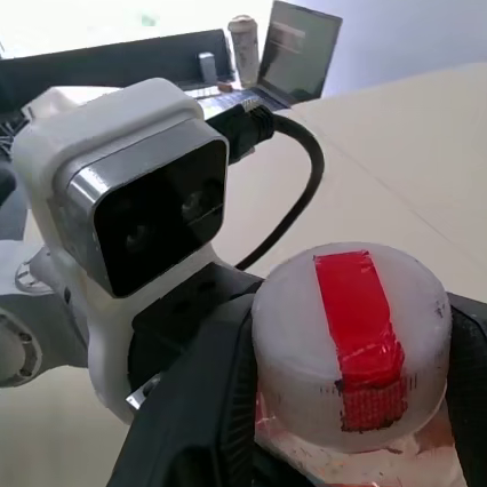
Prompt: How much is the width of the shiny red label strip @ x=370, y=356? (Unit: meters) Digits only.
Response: 0.011

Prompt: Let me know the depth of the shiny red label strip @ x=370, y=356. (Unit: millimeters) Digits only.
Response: 75

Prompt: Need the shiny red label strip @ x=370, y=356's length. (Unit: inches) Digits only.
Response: 1.4

